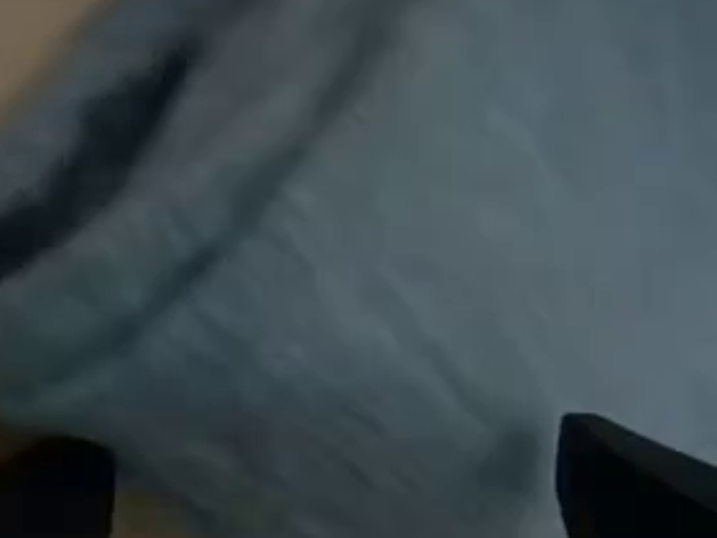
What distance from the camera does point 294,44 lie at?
13.2 centimetres

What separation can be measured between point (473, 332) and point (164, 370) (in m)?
0.06

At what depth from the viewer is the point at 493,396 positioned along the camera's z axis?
0.497 feet

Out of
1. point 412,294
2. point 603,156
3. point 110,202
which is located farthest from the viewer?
point 603,156

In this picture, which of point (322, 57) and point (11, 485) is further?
point (322, 57)

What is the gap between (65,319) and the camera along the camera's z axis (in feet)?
0.35

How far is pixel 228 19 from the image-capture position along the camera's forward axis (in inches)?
5.01

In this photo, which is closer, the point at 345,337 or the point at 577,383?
the point at 345,337

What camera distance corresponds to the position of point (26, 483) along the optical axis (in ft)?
0.25

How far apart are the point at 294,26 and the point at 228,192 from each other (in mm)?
31

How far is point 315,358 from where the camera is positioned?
5.01 inches

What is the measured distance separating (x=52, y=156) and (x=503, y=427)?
92 millimetres

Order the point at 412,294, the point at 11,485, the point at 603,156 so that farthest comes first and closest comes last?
the point at 603,156 → the point at 412,294 → the point at 11,485

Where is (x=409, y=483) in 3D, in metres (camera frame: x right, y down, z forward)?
(0.008, 0.036, 0.139)

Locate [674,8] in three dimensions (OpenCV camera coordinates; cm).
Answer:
(7.3, -6.1, 20.4)

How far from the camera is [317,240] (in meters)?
0.13

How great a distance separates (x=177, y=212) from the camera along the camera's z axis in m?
0.12

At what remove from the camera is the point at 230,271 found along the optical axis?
0.392ft

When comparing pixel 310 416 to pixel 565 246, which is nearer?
pixel 310 416

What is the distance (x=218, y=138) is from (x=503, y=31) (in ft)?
0.22

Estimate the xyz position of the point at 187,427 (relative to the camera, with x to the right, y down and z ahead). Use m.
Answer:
(-0.025, 0.023, 0.116)

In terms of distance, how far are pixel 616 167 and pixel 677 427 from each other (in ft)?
0.19

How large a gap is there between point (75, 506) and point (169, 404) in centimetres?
3.2
